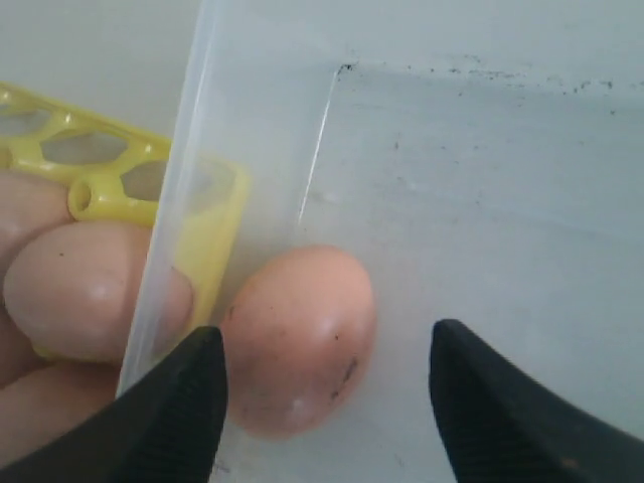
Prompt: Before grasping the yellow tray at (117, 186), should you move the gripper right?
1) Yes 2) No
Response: 2

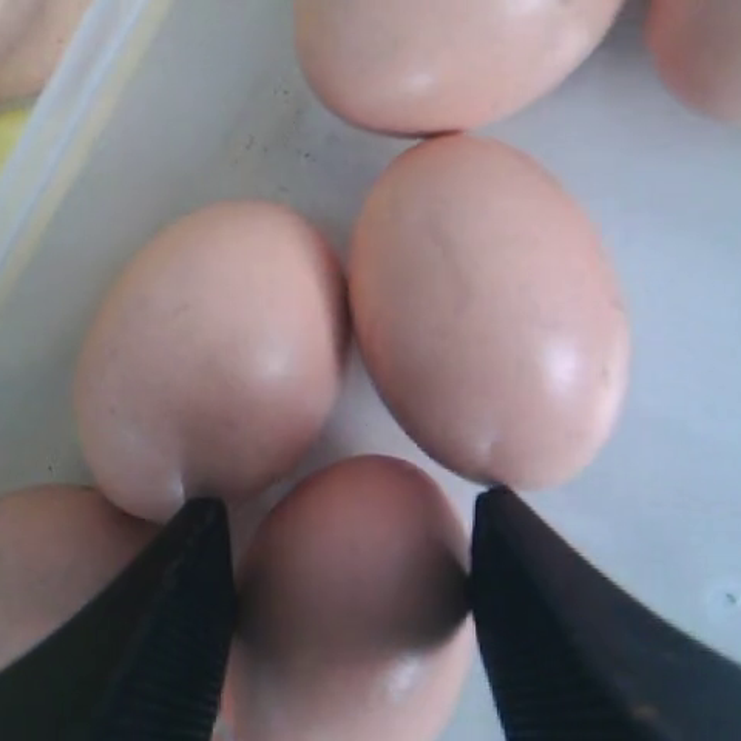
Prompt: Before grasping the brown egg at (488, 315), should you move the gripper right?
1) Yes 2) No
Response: 1

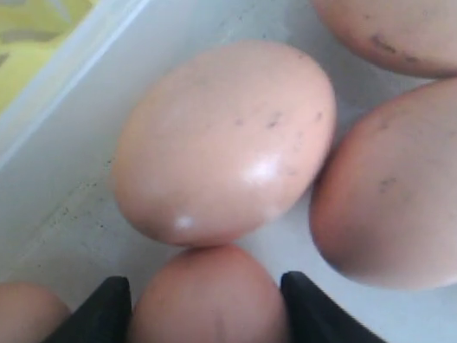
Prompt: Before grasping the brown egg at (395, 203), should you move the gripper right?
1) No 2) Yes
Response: 2

